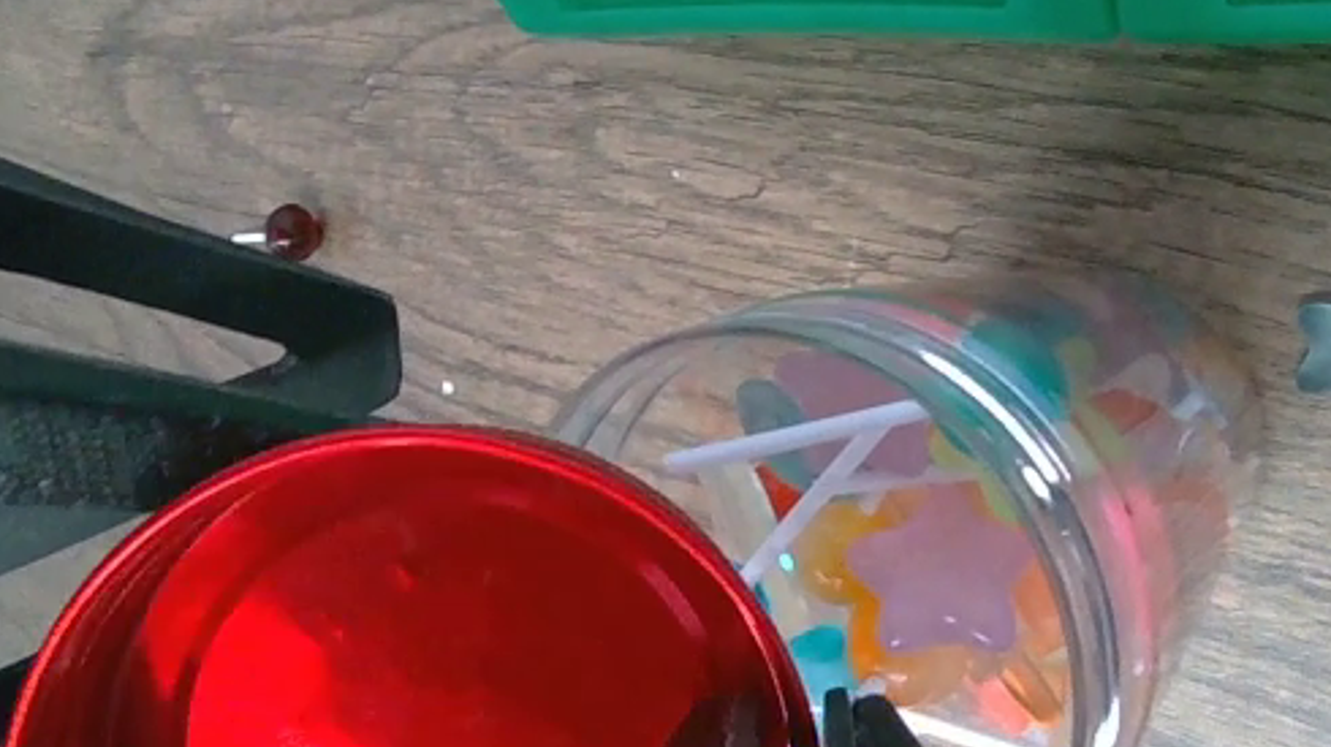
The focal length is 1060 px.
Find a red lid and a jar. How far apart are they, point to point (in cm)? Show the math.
Red lid: at (346, 715), depth ≈ 9.8 cm
Jar: at (973, 484), depth ≈ 10.9 cm
Gap across the image ≈ 6.4 cm
Depth gap = 10.9 - 9.8 = 1.1 cm
Straight-line distance = √(gap across the image² + depth gap²) = √(6.4² + 1.1²) = 6.5 cm
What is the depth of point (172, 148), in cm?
33.2
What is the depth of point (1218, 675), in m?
0.192
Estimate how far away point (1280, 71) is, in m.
0.176
